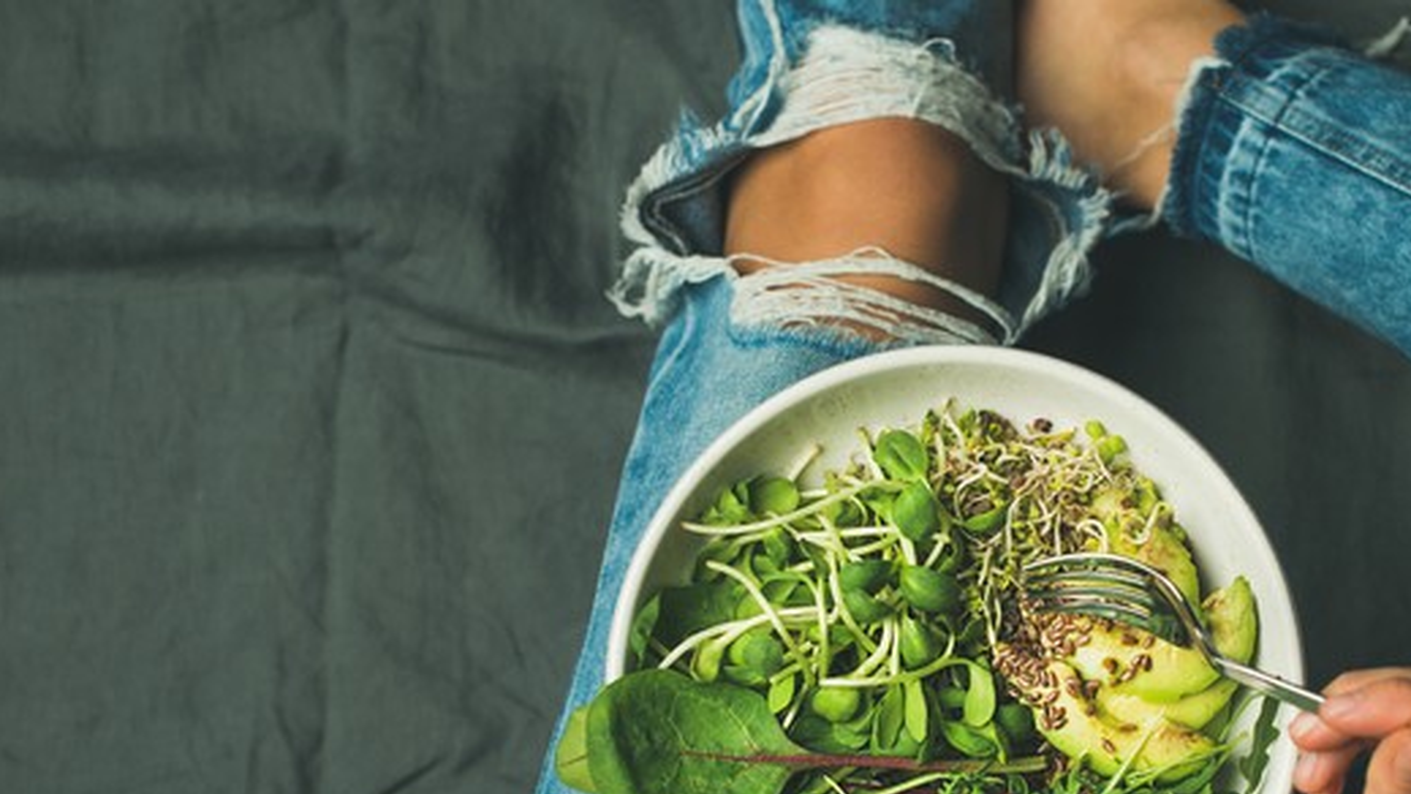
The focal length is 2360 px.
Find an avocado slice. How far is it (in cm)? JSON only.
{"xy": [1102, 727], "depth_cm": 56.9}
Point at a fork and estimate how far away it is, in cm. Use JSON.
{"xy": [1186, 629], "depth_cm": 57.4}
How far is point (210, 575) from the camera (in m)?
0.784
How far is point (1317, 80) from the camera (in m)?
0.748
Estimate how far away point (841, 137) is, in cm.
74.2
